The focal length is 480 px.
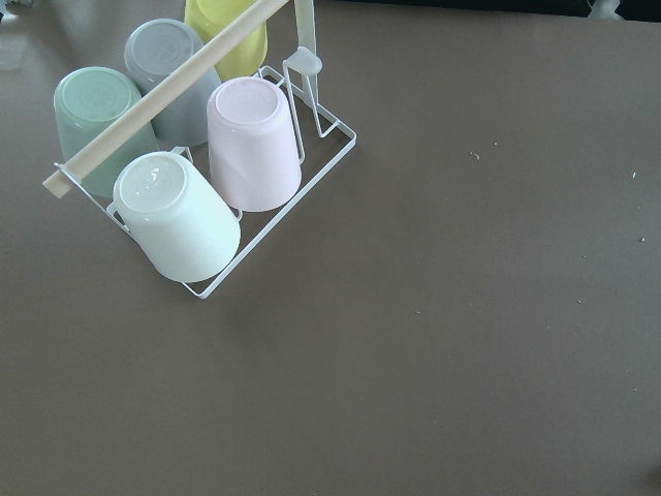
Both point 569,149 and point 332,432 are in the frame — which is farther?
point 569,149

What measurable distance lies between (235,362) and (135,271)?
131mm

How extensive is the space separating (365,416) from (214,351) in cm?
14.7

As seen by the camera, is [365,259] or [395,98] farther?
[395,98]

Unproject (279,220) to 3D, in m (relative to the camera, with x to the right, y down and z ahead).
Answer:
(-0.051, -0.030, 0.477)

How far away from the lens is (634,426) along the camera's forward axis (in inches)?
16.78

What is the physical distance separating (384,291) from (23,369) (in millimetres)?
335

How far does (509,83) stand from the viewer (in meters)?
0.53

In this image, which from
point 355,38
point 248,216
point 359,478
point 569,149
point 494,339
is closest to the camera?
point 359,478

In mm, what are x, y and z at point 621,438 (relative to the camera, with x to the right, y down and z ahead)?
(257, 166, 423)

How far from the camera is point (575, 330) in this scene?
45.1cm

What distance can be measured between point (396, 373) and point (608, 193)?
0.950 feet

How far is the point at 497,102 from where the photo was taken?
0.52 meters

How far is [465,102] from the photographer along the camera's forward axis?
522 millimetres

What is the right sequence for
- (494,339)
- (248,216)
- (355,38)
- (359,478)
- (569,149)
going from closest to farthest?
1. (359,478)
2. (494,339)
3. (248,216)
4. (569,149)
5. (355,38)

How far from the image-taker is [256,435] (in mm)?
417

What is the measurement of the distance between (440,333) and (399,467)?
12.3cm

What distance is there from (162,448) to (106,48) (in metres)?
0.43

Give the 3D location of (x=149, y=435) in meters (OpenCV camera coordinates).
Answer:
(-0.157, 0.160, 0.415)

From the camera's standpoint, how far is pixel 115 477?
405mm

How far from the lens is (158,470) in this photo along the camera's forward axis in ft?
1.34

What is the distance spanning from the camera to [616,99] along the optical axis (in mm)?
528
